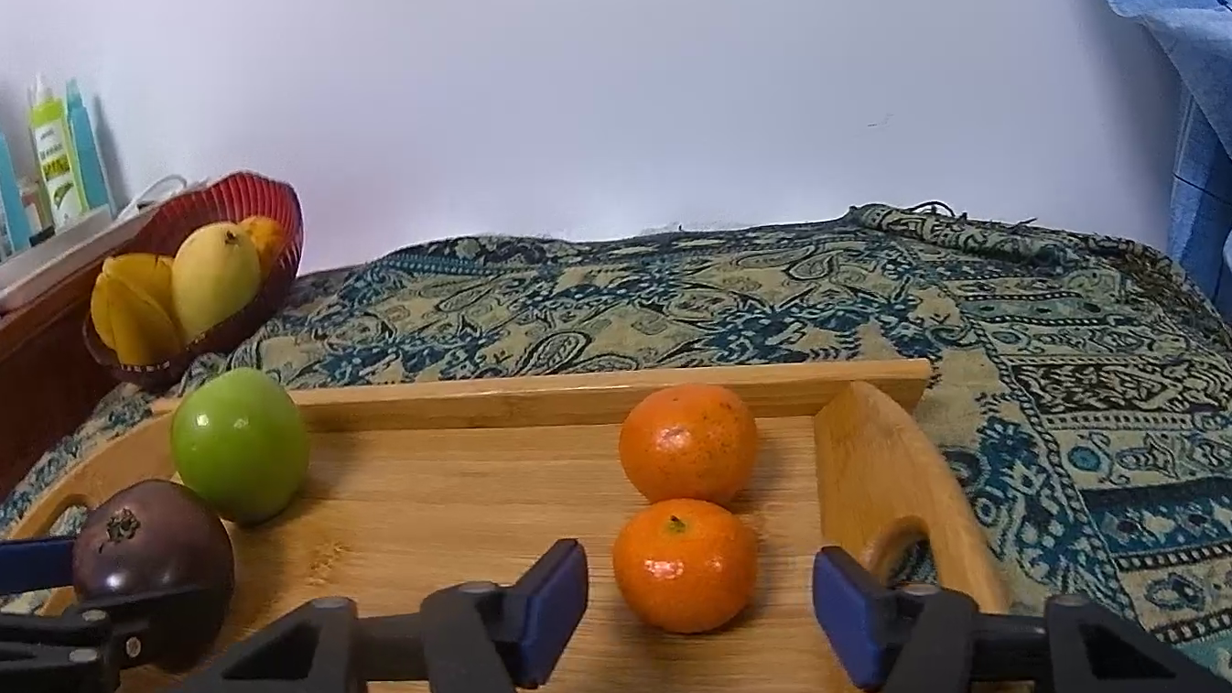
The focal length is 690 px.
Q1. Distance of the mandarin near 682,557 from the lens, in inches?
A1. approx. 6.4 in

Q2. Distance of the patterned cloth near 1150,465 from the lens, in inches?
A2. approx. 8.7 in

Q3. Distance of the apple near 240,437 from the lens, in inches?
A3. approx. 8.2 in

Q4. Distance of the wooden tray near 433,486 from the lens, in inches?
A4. approx. 9.4 in

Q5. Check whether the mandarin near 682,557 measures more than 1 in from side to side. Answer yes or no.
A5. yes

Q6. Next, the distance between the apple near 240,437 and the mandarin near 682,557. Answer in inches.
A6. approx. 6.7 in

